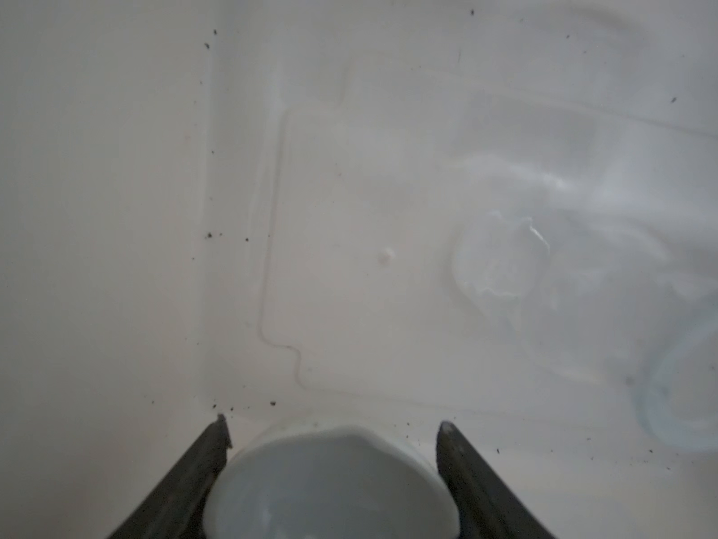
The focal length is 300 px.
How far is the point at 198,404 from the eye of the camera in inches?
5.73

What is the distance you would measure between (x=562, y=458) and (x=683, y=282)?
10.1 cm

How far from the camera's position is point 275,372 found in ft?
0.472

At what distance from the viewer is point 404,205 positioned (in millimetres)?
125

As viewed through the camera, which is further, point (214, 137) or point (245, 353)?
point (245, 353)

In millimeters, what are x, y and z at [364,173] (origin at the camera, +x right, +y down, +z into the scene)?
(2, -35, 120)

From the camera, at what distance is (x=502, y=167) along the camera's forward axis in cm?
12.4

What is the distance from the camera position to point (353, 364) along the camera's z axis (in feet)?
0.482

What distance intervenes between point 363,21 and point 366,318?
0.351 ft

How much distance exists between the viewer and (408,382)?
152mm

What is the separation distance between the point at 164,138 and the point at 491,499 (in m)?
0.144

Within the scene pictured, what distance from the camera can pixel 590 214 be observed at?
0.134 meters

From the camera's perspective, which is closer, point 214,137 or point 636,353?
point 214,137

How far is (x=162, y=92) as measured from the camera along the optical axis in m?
0.105

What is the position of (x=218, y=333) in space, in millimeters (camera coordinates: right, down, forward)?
(-66, 28, 135)

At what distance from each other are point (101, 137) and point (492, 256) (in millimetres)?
163

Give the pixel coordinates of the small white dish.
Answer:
[333, 486]
